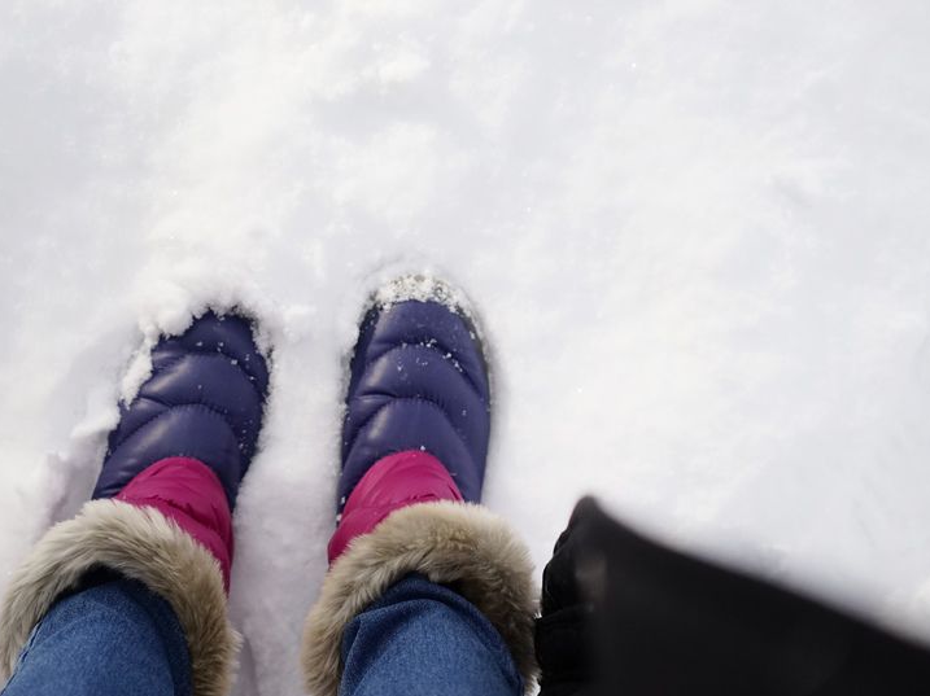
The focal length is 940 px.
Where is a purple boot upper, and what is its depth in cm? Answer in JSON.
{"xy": [417, 394], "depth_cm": 77.9}
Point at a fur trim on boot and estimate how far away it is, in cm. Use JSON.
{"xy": [134, 560], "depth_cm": 56.8}
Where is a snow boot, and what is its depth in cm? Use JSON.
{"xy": [418, 478], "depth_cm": 69.7}
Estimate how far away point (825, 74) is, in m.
0.736
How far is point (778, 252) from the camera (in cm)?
71.8
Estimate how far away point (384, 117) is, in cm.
73.3
